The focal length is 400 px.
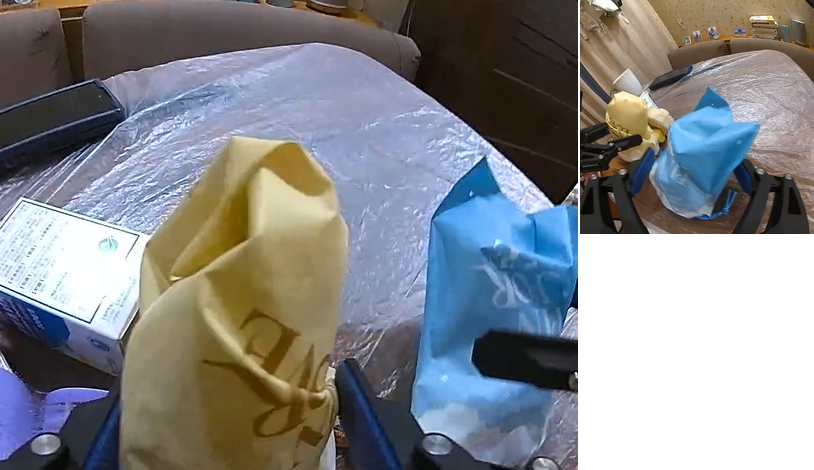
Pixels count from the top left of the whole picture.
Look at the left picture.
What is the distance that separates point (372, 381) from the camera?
0.164 metres

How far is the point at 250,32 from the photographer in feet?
3.048

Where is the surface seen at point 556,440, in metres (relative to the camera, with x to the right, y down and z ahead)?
(0.153, 0.105, 0.159)

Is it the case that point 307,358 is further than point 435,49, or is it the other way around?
point 435,49

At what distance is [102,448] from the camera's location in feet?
0.227

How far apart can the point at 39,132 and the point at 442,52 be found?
1.137 m

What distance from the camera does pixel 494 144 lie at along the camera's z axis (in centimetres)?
106.1

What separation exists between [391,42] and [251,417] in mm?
1143

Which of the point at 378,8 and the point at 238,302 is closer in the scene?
the point at 238,302

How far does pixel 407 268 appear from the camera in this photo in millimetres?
213

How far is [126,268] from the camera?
0.126 m

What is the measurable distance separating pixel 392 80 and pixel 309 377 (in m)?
0.373

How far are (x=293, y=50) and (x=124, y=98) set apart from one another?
196 mm

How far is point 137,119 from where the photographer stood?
24.7cm

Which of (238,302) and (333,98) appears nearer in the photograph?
(238,302)

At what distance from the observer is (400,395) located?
16.3 centimetres

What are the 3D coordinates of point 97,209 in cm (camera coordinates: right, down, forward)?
(-10.1, -1.5, 19.2)
